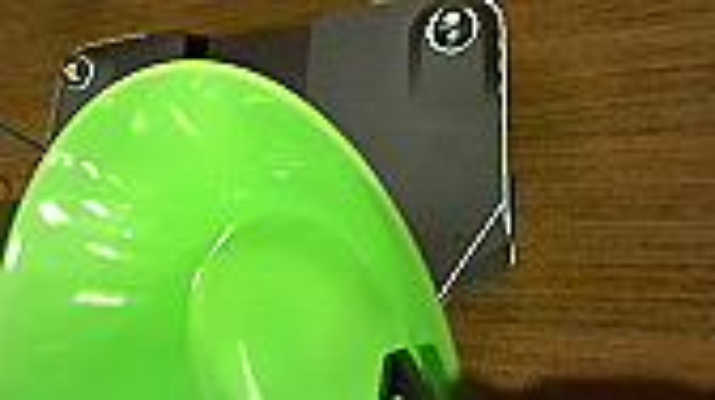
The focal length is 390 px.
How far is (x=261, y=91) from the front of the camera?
0.133 m

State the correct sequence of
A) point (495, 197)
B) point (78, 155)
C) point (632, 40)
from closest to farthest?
point (78, 155) < point (495, 197) < point (632, 40)

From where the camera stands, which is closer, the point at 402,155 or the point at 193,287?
the point at 193,287

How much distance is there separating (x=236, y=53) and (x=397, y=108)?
0.928ft

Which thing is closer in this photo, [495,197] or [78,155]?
[78,155]

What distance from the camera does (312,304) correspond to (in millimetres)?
166

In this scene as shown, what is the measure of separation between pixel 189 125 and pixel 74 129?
0.052 metres

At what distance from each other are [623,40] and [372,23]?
0.368m

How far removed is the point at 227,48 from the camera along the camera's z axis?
576mm

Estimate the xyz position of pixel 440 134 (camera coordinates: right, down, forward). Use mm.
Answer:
(91, -72, 418)

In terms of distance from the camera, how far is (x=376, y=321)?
152 millimetres

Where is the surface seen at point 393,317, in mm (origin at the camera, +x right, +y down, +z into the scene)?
(14, 45, 146)

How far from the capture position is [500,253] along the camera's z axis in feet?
1.321

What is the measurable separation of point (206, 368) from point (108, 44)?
23.64 inches

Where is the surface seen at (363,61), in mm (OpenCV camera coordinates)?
(9, -164, 457)

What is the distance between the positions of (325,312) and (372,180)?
69 mm

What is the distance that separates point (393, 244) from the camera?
12.5 cm

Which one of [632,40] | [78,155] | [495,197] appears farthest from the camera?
[632,40]

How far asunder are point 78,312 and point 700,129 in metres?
0.734

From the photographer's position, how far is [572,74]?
0.531 metres

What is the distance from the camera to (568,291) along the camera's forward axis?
0.586 m

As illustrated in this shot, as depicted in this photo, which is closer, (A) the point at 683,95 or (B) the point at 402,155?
(B) the point at 402,155

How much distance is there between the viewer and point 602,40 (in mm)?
535
